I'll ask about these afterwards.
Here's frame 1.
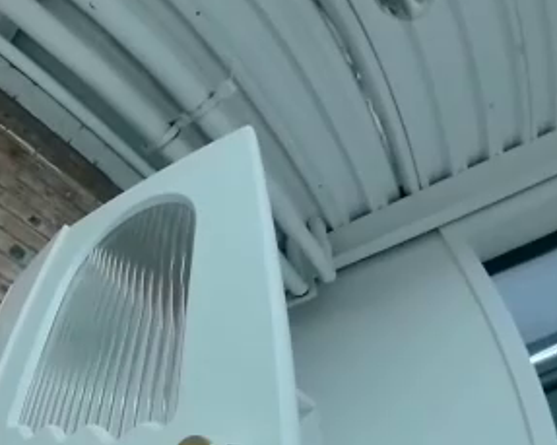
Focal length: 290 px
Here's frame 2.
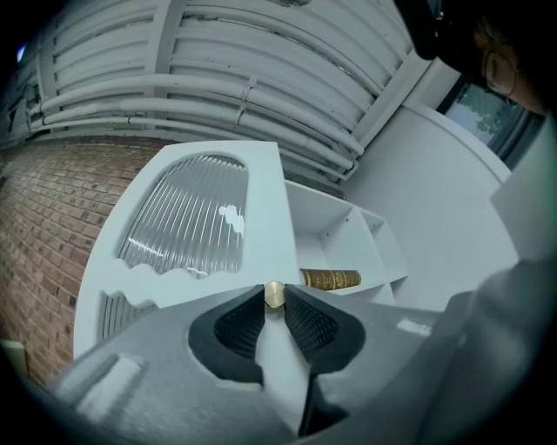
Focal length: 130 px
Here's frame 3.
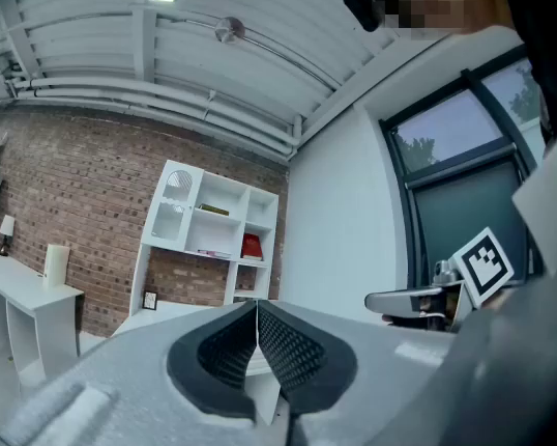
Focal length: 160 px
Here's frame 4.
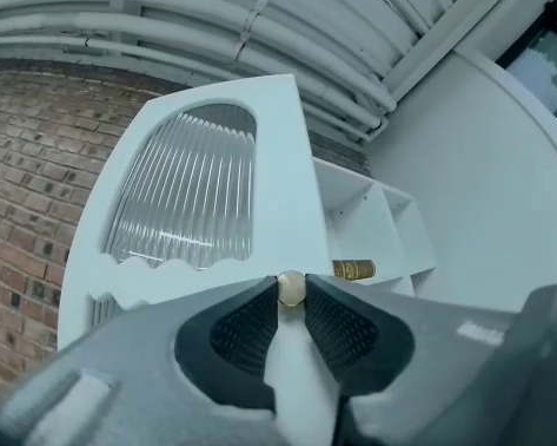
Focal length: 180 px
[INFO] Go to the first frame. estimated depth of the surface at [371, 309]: 1.48 meters
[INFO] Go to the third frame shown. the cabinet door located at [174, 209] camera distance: 0.95 meters
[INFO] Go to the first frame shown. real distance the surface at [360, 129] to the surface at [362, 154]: 0.13 meters
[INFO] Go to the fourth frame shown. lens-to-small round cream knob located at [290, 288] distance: 0.12 meters
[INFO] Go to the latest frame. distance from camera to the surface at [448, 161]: 0.73 meters
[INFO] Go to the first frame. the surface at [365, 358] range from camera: 1.31 meters
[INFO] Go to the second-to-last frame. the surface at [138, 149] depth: 1.08 meters
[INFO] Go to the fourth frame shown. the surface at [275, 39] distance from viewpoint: 0.53 meters
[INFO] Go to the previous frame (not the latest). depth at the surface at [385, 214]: 0.90 meters
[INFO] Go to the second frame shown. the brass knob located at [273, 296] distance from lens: 0.11 meters
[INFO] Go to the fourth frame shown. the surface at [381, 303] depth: 0.07 meters
